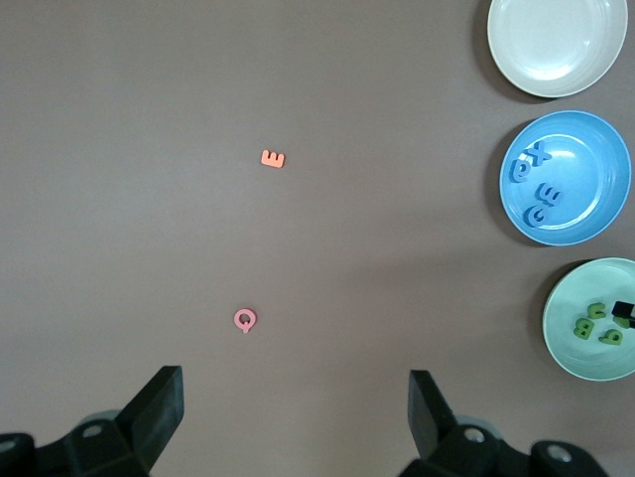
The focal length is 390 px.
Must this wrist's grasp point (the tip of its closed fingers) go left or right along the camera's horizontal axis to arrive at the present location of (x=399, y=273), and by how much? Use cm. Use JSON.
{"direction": "right", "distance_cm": 13.3}

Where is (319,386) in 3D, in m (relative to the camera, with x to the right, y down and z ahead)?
(-0.001, 0.232, 0.623)

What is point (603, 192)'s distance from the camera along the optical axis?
0.581 meters

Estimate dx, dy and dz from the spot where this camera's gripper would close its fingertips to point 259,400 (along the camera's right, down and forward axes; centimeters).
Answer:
(-8.9, 19.5, 46.0)

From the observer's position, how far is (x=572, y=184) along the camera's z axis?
0.584 meters

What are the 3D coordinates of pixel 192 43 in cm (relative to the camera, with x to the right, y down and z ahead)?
(-18.5, -29.0, 55.5)

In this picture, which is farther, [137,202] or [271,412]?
[271,412]

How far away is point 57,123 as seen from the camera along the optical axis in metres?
0.564

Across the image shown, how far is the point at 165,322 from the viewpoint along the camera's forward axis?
1.984 ft

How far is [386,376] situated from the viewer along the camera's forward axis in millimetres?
623

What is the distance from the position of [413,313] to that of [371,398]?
15.7 cm

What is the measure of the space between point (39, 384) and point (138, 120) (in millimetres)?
449

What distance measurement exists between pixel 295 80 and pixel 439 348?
0.471m

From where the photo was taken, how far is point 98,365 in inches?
24.06

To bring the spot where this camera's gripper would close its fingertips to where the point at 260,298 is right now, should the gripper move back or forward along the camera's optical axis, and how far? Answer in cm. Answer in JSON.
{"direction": "forward", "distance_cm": 43.9}

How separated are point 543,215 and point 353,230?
29.0cm

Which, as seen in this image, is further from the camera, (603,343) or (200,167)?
(603,343)

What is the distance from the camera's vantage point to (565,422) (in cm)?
63.9

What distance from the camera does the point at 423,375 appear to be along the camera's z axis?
143 mm

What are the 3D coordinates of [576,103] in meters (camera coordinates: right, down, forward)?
(0.388, -0.210, 0.577)

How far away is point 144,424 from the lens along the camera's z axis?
11.8 centimetres

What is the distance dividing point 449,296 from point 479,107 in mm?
292

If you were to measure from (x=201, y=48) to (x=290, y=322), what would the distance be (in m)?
0.430

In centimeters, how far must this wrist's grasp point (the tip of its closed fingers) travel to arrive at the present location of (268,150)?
45.8
